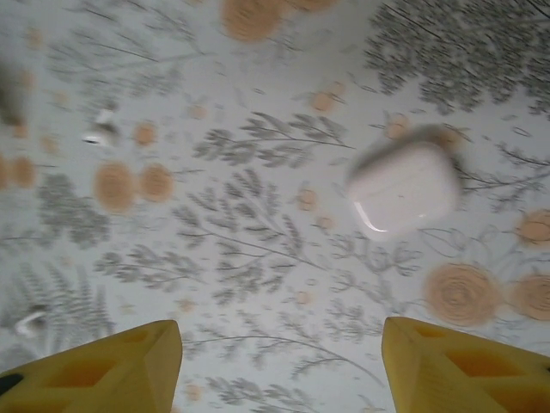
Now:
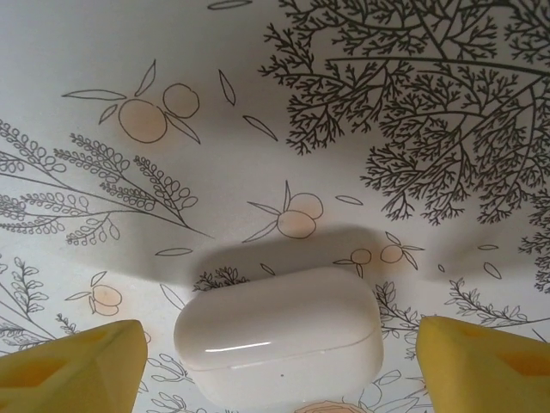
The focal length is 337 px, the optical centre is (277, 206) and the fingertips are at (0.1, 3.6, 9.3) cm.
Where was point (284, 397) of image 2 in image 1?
[408, 217]
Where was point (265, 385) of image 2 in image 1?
[392, 207]
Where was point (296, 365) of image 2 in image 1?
[406, 186]
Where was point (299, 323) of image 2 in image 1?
[401, 160]
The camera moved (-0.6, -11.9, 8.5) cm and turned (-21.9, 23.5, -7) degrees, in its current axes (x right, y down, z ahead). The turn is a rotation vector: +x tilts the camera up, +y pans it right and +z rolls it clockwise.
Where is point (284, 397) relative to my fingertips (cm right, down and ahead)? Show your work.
Match in image 1: (408, 217)
Lens distortion: small
Without the rotation = (408, 217) rotated by (21.9, -23.5, 7) degrees = (271, 93)
Shift in y = 93 − 397 = -304 px
Pixels from centre = 93 − 206 = -113 px
Depth = (focal length × move down − pixels from centre × move ahead) ÷ shift = (337 × (-11.9) − (-113) × 8.5) ÷ (-304) = (-4010.3 − (-960.5)) ÷ (-304) = -3049.8 ÷ (-304) = 10.0 cm
Right of the camera = (x − centre x) × depth ÷ focal length = (284 − 277) × 10.0 ÷ 337 = 0.2 cm
Down from the camera = (y − centre y) × depth ÷ focal length = (397 − 206) × 10.0 ÷ 337 = 5.7 cm
From the fingertips = (right, down, depth) − fingertips = (0.2, 5.7, 10.0) − (0.1, 3.6, 9.3) = (0.1, 2.1, 0.7) cm
If I closed now, would that point be between the fingertips? no
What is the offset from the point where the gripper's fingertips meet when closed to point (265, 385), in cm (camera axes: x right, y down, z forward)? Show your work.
Match in image 1: (392, 207)
Lens distortion: small
Without the rotation = (392, 207) rotated by (21.9, -23.5, 7) degrees = (258, 80)
Shift in y = 80 − 385 = -305 px
Pixels from centre = 80 − 206 = -126 px
Depth = (focal length × move down − pixels from centre × move ahead) ÷ shift = (337 × (-11.9) − (-126) × 8.5) ÷ (-305) = (-4010.3 − (-1071)) ÷ (-305) = -2939.3 ÷ (-305) = 9.6 cm
Right of the camera = (x − centre x) × depth ÷ focal length = (265 − 277) × 9.6 ÷ 337 = -0.3 cm
Down from the camera = (y − centre y) × depth ÷ focal length = (385 − 206) × 9.6 ÷ 337 = 5.1 cm
From the fingertips = (right, down, depth) − fingertips = (-0.3, 5.1, 9.6) − (0.1, 3.6, 9.3) = (-0.4, 1.5, 0.3) cm
If I closed now, would that point be between the fingertips? maybe
